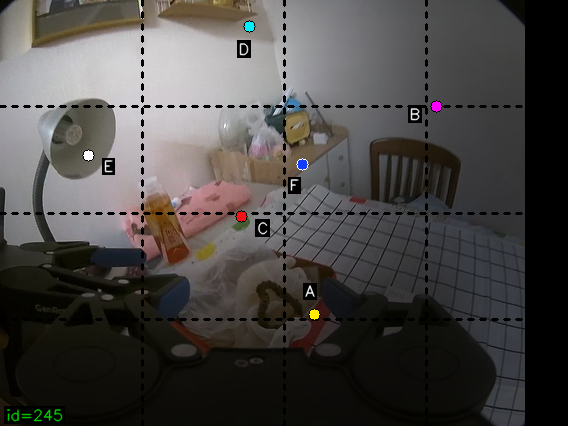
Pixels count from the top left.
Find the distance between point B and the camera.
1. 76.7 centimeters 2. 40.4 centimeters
1. 76.7 centimeters
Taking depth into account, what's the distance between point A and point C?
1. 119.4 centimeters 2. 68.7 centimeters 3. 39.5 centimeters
3. 39.5 centimeters
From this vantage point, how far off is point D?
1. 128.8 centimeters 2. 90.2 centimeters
2. 90.2 centimeters
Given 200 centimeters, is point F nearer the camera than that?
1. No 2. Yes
2. Yes
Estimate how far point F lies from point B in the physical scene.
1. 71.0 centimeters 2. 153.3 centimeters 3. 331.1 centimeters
1. 71.0 centimeters
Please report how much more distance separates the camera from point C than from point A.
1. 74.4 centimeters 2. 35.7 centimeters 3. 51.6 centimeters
2. 35.7 centimeters
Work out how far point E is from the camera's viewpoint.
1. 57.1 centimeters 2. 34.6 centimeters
2. 34.6 centimeters
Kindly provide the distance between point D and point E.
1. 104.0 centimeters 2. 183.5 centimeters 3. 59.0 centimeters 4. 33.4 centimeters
1. 104.0 centimeters
